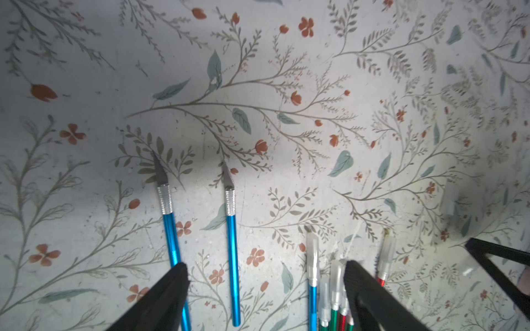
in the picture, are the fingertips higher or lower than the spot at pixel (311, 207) In the picture, the fingertips appear lower than the spot at pixel (311, 207).
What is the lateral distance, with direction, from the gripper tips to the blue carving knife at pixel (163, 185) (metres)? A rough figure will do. Roughly 0.07 m left.
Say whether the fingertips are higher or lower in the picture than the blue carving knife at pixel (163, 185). In the picture, the fingertips appear lower than the blue carving knife at pixel (163, 185).
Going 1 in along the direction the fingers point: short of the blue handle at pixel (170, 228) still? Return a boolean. true
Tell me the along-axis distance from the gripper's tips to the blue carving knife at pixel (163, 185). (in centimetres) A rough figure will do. 5 cm ahead.
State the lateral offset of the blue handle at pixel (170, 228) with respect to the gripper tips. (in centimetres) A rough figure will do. Around 7 cm left.
